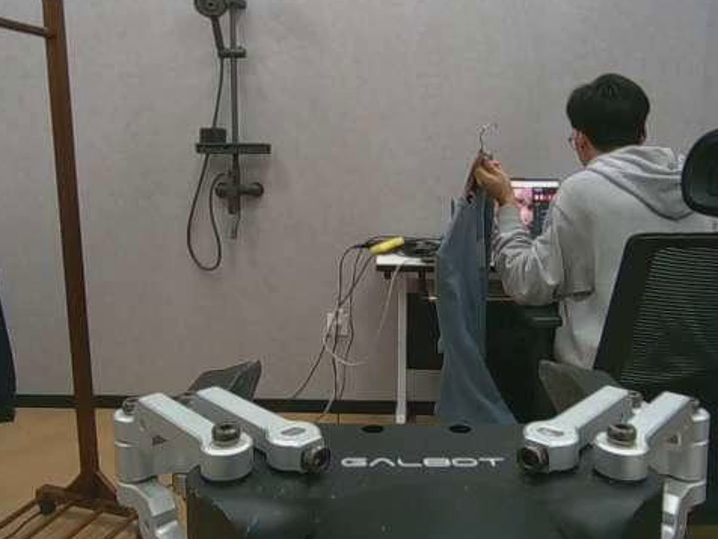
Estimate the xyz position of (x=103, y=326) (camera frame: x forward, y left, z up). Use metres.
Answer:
(2.501, 1.060, -0.237)

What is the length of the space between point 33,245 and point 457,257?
6.182 feet

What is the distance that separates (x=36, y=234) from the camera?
8.070 ft

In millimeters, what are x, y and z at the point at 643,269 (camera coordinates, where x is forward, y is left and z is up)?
(1030, -500, 0)

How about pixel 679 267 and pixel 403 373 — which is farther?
pixel 403 373

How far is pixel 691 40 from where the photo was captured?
7.013 ft

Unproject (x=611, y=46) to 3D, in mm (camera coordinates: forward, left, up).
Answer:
(2164, -953, 842)

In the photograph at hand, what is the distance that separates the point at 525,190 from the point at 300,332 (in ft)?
3.45

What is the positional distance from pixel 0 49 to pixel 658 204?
244.4cm

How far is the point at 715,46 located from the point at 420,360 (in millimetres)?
1576

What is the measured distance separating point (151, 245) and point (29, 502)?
1013 millimetres

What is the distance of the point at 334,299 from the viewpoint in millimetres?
2417

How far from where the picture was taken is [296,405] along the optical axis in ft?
8.21

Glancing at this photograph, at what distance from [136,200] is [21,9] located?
0.86 meters

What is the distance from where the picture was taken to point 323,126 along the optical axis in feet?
7.53

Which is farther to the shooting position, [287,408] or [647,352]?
[287,408]

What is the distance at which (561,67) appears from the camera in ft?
7.19

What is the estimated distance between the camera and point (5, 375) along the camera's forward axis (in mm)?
1117

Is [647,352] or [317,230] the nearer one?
[647,352]

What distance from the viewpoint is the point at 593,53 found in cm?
217.4

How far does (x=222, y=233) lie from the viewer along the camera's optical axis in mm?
2396
